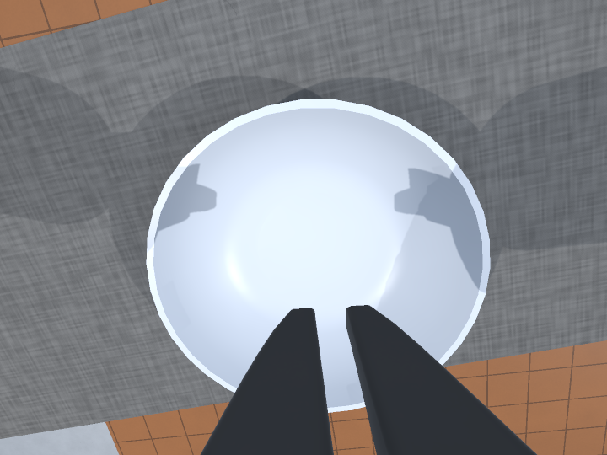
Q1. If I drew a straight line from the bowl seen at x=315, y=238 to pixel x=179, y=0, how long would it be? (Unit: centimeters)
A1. 12.3 cm

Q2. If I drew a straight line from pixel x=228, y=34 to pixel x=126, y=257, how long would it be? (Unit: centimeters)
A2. 12.5 cm

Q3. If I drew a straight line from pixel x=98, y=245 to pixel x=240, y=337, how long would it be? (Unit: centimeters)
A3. 9.1 cm

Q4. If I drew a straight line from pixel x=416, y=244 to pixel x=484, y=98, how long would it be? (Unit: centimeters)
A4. 7.3 cm

